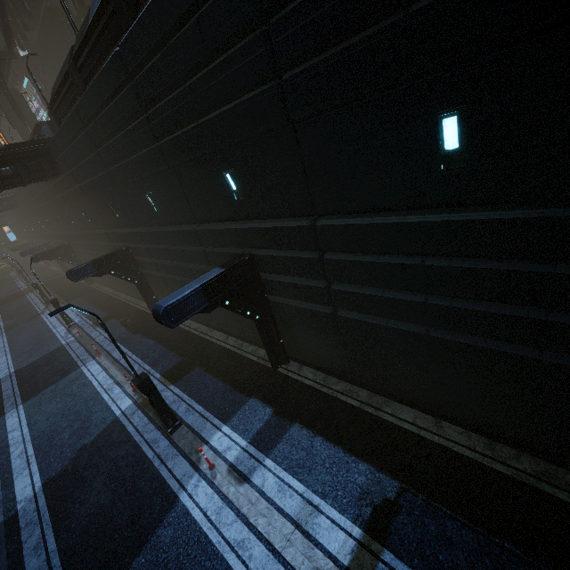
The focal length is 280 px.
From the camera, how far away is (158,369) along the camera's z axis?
13961 mm

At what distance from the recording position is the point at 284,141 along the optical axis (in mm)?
6926

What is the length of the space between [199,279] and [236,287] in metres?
1.22

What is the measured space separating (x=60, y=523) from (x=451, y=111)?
14052mm

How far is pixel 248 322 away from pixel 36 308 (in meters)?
29.3

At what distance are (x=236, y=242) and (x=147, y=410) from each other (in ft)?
25.6

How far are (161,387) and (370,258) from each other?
10.8 meters

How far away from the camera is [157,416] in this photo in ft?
33.4

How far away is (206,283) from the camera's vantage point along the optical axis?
860 centimetres

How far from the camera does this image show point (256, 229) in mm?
8977

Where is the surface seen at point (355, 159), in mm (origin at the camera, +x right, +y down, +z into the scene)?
(1495, -2643, 6020)

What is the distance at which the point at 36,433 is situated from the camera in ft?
40.2

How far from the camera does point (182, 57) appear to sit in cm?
741

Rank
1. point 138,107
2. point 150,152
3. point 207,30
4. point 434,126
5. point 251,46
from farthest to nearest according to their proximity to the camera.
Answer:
point 150,152, point 138,107, point 207,30, point 251,46, point 434,126

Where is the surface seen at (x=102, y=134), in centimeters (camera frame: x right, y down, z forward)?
(-800, -663, 1252)

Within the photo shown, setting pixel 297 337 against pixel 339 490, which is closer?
pixel 339 490

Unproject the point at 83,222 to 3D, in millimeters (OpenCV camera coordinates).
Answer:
(-16346, -5088, 23094)

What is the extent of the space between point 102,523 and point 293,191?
10677 mm

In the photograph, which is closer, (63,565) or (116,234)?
(63,565)

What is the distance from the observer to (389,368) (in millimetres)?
8531

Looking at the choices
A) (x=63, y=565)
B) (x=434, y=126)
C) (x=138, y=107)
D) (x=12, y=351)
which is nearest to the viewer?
(x=434, y=126)

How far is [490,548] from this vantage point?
5.55 m

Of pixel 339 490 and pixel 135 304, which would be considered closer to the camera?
pixel 339 490
